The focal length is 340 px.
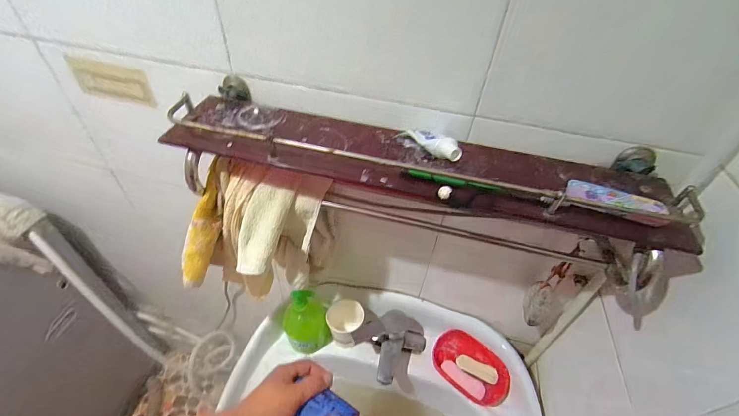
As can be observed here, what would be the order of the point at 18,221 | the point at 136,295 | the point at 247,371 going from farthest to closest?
the point at 136,295
the point at 18,221
the point at 247,371

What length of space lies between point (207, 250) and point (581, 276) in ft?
1.917

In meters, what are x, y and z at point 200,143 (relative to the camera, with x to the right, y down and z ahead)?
(-0.205, -0.078, 0.406)

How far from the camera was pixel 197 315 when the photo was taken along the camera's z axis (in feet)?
3.859

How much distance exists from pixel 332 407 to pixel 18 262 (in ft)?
2.572

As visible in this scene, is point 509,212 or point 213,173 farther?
point 213,173

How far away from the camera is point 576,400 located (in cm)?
57.8

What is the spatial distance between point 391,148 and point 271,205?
178 mm

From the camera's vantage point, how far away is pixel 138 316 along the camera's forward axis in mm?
1138

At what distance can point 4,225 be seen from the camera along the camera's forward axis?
0.699 m

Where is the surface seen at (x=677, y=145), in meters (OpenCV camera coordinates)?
(0.349, -0.071, 0.381)

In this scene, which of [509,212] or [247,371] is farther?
[247,371]

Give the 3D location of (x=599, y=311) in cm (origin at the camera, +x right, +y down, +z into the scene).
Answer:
(36.0, 16.1, 52.6)

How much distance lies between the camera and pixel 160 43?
2.107 feet

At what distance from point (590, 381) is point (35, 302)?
119.1cm

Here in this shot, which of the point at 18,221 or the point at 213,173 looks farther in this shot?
the point at 18,221

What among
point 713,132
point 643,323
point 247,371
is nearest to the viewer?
point 713,132

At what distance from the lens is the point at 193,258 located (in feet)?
1.512

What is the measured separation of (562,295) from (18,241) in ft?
3.631

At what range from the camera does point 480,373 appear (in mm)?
668

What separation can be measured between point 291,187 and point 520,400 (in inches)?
22.48

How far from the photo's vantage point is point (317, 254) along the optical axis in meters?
0.618

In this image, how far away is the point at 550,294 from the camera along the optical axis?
0.544 meters
